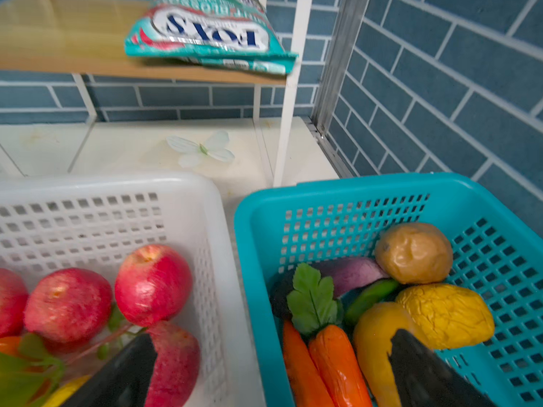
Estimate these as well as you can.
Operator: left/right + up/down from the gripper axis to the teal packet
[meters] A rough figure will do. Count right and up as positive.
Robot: [-0.05, 0.12]
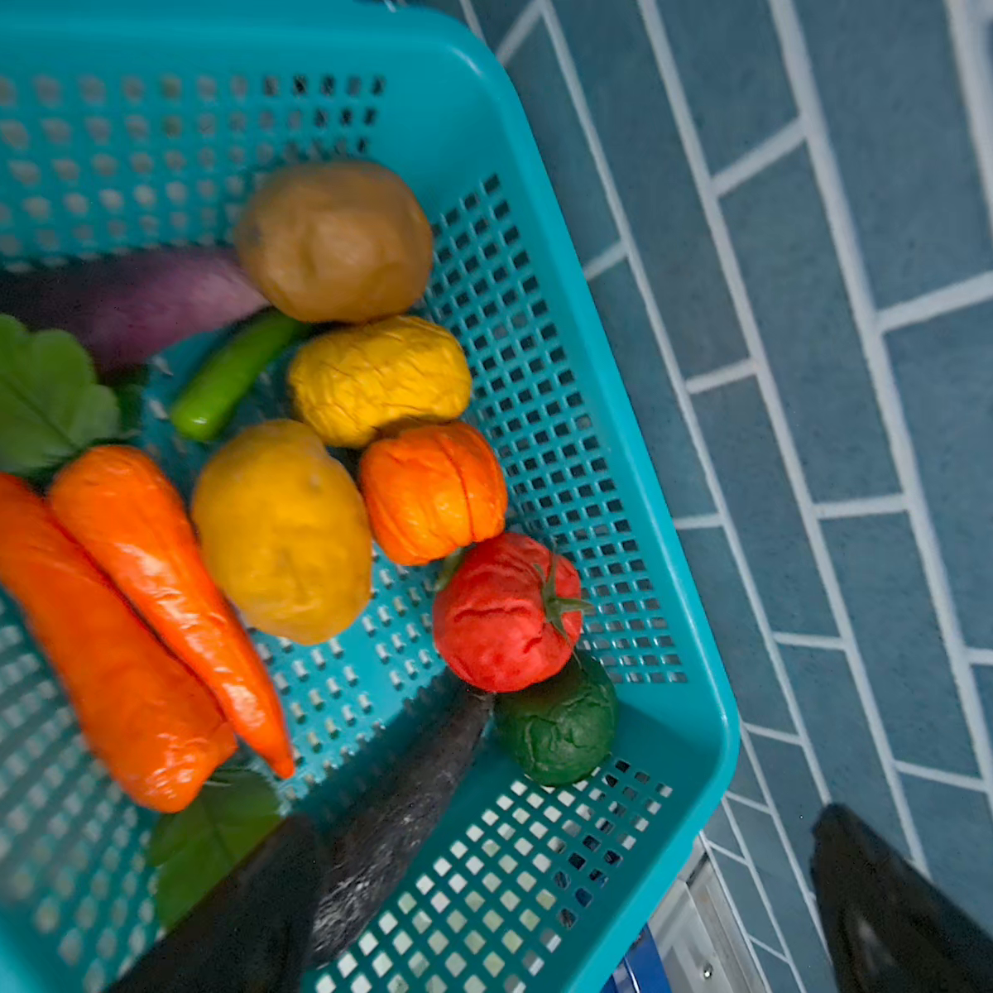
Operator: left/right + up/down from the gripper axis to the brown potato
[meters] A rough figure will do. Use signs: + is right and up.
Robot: [-0.08, 0.08]
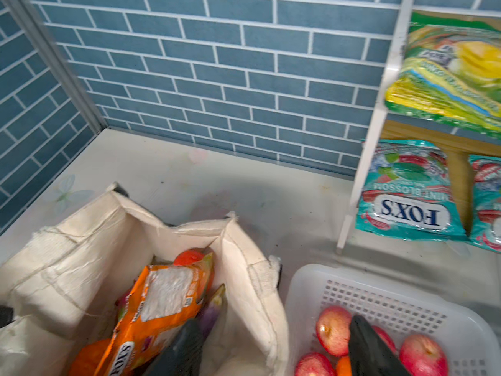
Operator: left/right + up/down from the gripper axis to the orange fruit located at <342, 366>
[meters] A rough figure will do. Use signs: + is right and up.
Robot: [0.10, -0.28]
